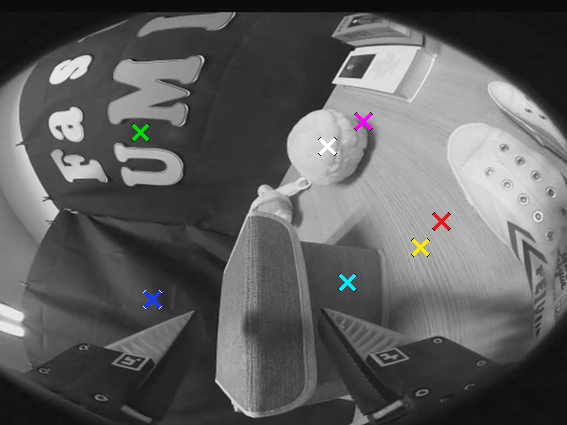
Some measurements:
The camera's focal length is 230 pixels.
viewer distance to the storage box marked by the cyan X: 0.202 m.
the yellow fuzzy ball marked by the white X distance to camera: 0.307 m.
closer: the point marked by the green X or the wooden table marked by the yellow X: The wooden table marked by the yellow X.
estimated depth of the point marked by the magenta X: 0.367 m.
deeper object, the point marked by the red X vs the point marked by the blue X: The point marked by the blue X.
